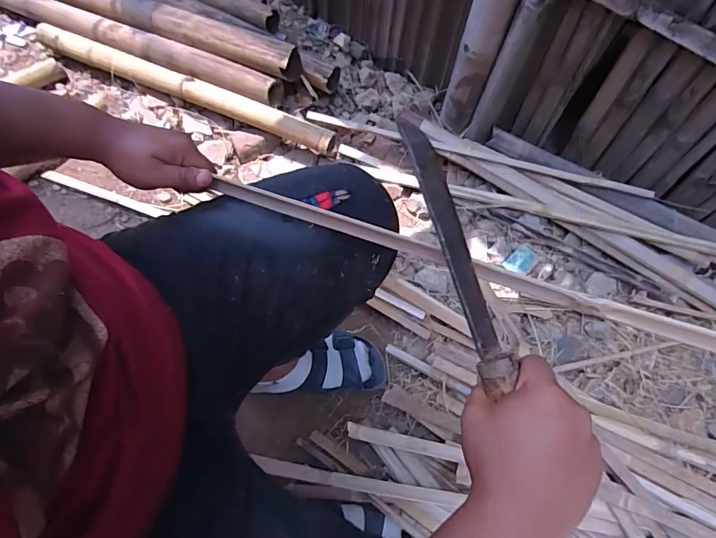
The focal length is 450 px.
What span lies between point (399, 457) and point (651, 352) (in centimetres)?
52.0

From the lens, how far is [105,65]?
102.2 cm

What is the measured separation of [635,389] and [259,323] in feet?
2.333

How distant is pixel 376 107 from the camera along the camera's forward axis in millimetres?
1022

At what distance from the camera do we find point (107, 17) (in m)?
1.049

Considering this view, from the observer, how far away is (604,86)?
0.819m

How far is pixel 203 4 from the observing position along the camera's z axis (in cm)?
102.9

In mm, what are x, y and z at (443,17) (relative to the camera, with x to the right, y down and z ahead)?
(173, -504, 893)

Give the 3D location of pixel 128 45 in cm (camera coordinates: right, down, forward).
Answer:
(-52.4, -50.9, 101.5)

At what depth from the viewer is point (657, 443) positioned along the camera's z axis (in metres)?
0.746

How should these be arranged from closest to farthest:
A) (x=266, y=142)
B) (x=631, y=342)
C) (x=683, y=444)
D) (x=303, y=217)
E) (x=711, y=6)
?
(x=303, y=217) < (x=711, y=6) < (x=683, y=444) < (x=631, y=342) < (x=266, y=142)

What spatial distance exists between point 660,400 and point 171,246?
851 mm

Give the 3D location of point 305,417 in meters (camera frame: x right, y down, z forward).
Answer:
(-0.094, 0.263, 0.790)

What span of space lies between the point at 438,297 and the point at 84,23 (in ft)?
3.440

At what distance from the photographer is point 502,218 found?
2.988 feet

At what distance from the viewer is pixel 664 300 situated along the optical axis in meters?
0.870

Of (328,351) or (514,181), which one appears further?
(514,181)

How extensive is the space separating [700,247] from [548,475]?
0.806m

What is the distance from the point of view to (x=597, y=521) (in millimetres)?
666

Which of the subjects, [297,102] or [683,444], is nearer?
[683,444]

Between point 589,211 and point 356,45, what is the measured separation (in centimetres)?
64.3

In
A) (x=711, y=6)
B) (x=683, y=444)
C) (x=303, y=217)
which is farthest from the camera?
(x=683, y=444)

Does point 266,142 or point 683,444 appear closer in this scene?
point 683,444
